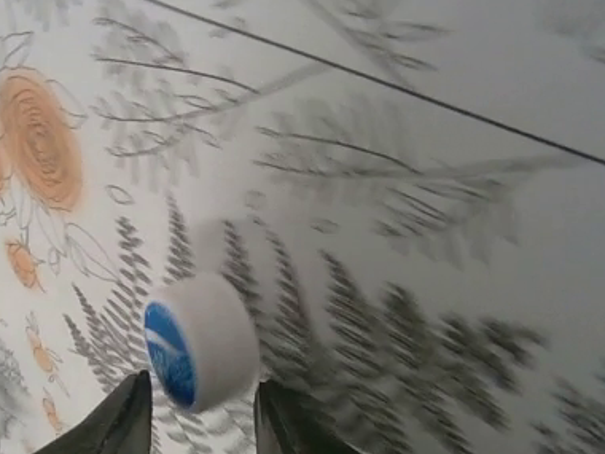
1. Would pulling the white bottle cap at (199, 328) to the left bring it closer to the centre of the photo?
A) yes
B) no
B
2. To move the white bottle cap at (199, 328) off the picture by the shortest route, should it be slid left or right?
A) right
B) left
B
